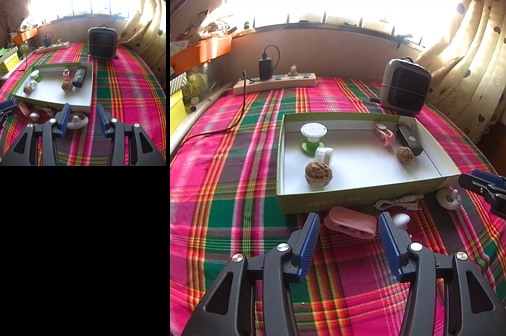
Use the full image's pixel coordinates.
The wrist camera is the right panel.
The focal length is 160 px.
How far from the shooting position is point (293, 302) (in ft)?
0.314

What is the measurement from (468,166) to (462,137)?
0.506 ft

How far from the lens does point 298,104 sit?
32.3 cm

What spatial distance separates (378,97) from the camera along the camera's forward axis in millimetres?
430

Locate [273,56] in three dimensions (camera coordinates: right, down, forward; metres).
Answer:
(-0.251, -0.429, 0.464)

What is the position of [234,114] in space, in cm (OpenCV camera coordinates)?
(-22.9, -11.9, 28.3)

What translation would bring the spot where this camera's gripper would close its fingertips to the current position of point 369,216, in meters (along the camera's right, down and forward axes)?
(0.021, 0.004, 0.013)

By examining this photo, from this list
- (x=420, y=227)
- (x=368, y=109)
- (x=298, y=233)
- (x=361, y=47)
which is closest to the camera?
(x=298, y=233)

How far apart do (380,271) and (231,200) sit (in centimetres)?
17.9

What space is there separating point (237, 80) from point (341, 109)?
512mm

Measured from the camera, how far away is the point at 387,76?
1.010 ft

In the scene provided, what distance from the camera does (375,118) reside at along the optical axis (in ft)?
0.849

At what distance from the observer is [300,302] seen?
0.097 meters

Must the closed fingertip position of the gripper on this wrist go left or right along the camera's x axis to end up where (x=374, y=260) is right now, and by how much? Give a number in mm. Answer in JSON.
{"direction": "right", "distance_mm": 25}

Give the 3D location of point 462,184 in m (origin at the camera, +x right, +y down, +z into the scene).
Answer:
(0.148, 0.019, 0.147)

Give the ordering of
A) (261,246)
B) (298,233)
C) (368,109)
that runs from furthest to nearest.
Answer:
1. (368,109)
2. (261,246)
3. (298,233)

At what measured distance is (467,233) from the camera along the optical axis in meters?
0.153

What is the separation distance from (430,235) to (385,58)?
2.128 feet

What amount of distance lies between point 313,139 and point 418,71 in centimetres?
29.1

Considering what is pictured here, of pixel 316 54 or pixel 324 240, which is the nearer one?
pixel 324 240

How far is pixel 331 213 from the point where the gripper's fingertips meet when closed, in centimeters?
1.6

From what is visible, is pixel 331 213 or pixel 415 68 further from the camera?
pixel 415 68

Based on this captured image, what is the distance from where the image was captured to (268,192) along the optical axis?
170 mm

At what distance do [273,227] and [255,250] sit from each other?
1.23 inches

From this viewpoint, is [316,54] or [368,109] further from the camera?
[316,54]

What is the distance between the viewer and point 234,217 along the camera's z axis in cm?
14.2

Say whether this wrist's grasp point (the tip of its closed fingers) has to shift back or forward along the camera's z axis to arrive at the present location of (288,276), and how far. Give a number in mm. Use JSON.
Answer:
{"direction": "back", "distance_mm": 66}
